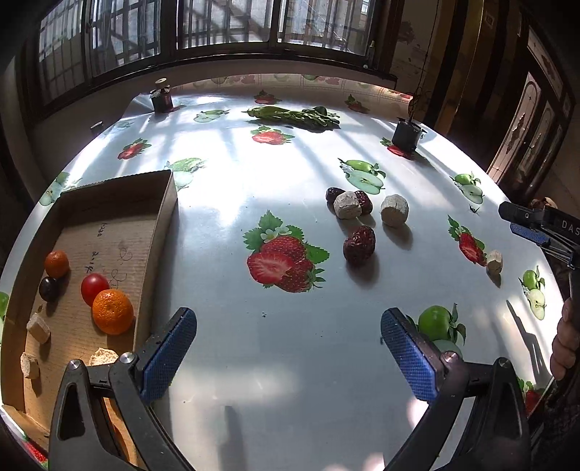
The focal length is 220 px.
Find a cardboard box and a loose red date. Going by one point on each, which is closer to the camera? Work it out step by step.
Cardboard box: pixel (119, 203), depth ≈ 21.9 cm
Loose red date: pixel (358, 244), depth ≈ 19.2 cm
Depths: 19.2 < 21.9
Closer: loose red date
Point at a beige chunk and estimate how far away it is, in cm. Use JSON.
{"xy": [347, 205], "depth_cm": 22.1}
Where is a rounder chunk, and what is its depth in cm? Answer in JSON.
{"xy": [394, 215], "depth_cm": 22.8}
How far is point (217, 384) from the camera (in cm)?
12.7
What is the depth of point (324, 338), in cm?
15.8
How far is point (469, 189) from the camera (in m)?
0.338
